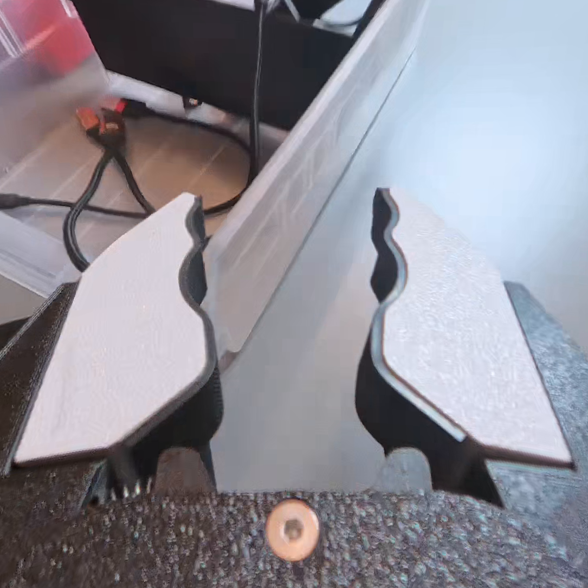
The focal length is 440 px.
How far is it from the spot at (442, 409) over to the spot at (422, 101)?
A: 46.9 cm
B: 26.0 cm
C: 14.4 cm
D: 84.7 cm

B

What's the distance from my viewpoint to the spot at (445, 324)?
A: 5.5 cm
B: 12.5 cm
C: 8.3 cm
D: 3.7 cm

C

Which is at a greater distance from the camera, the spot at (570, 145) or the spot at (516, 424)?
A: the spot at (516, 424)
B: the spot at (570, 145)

B

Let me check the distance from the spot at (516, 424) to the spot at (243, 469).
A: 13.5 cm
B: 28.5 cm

A

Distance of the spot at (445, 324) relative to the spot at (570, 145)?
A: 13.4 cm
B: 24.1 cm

B

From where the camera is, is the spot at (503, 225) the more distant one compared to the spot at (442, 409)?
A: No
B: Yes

B

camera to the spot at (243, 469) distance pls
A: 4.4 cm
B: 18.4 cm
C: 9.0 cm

B

